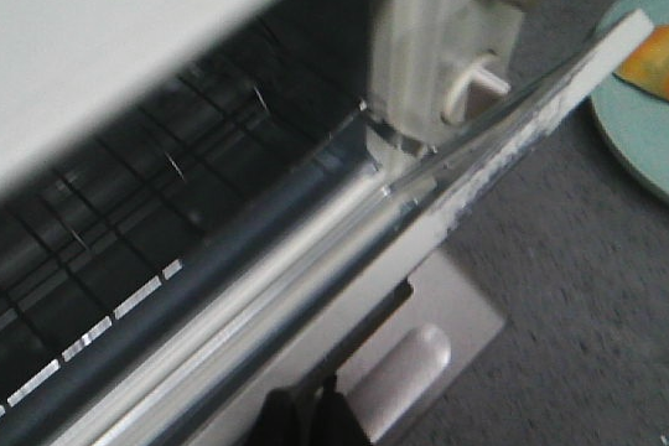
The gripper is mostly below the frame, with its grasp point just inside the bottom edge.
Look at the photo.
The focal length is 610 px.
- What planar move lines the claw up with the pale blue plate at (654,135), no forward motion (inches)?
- 7.7 in to the right, 0.8 in up
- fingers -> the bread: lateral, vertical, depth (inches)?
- 8.0 in to the right, 2.2 in up, 10.2 in forward
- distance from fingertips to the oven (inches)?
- 7.7 in
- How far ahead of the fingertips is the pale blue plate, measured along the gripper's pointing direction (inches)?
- 9.4 in
